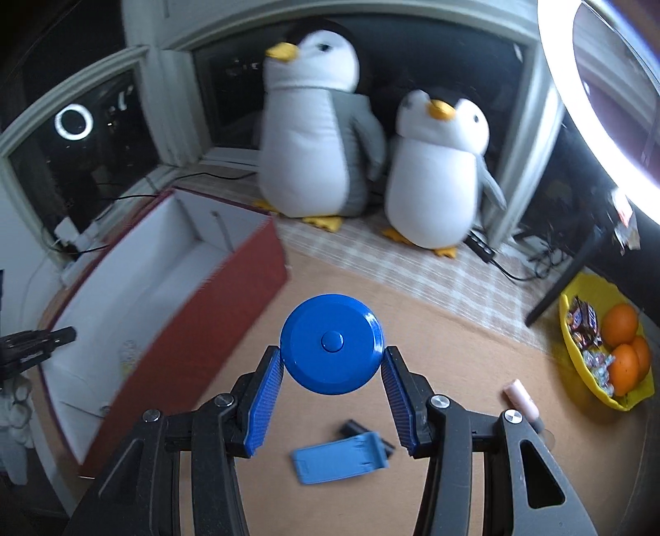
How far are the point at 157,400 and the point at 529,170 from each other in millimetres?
465

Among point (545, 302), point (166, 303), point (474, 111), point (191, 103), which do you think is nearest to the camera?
point (474, 111)

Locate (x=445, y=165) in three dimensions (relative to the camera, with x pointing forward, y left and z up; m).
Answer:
(0.234, -0.123, 0.132)

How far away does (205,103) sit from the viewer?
43.9cm

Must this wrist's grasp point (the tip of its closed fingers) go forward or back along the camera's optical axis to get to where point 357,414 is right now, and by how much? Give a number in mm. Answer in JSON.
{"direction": "forward", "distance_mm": 86}

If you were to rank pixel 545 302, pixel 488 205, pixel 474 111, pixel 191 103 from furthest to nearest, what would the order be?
pixel 191 103
pixel 488 205
pixel 545 302
pixel 474 111

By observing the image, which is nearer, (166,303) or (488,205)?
(166,303)

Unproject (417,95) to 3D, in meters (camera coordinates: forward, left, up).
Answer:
(0.207, -0.094, 0.208)

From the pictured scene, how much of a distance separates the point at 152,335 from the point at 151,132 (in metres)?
0.537

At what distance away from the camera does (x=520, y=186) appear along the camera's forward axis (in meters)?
0.245

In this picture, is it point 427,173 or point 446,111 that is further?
point 427,173

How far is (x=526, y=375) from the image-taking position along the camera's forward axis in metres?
0.219

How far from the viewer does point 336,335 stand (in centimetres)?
11.1

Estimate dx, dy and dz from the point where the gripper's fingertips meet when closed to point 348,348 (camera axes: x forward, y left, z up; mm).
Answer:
(-19, -6, 9)

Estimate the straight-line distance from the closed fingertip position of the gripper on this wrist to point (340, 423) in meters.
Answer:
0.121

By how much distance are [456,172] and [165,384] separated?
1.149 feet

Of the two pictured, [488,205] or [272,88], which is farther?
[488,205]

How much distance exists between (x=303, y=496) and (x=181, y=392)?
0.476ft

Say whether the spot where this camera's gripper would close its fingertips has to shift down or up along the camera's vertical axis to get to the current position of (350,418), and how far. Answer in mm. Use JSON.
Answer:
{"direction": "down", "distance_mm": 86}

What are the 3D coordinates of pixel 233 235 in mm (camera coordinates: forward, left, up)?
(296, 122, 64)

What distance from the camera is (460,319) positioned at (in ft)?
0.877

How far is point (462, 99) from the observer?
188mm

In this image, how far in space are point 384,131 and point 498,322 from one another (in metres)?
0.279

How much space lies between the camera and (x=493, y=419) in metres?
0.065

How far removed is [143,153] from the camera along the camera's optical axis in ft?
1.482

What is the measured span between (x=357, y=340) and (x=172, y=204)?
32.4cm

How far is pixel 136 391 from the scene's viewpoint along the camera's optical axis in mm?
137
